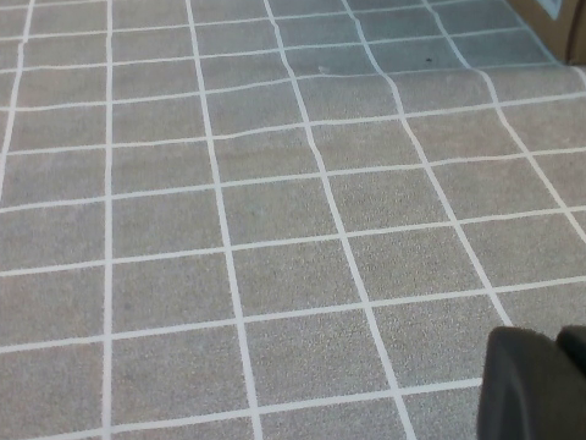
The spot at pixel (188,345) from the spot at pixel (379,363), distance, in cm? 6.8 cm
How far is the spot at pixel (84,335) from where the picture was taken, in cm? 26.7 cm
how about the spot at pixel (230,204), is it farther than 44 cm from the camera no
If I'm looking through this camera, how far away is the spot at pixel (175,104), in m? 0.378 m
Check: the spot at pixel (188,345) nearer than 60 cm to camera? yes
